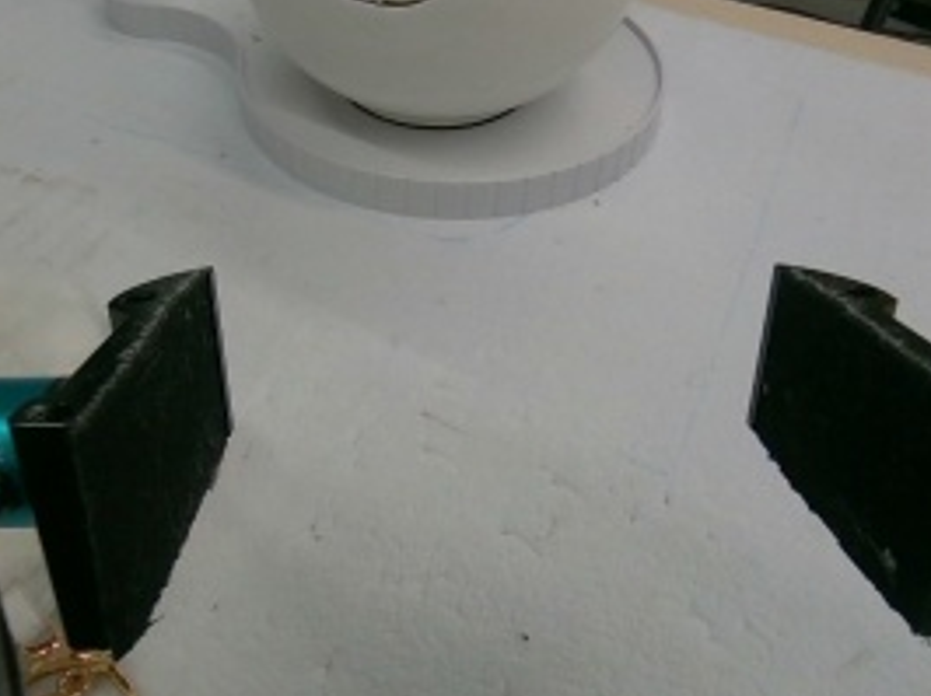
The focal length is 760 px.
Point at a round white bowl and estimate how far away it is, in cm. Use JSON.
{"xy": [439, 26], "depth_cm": 21.5}
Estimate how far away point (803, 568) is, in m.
0.18
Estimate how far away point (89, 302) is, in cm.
22.8
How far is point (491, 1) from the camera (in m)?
0.21
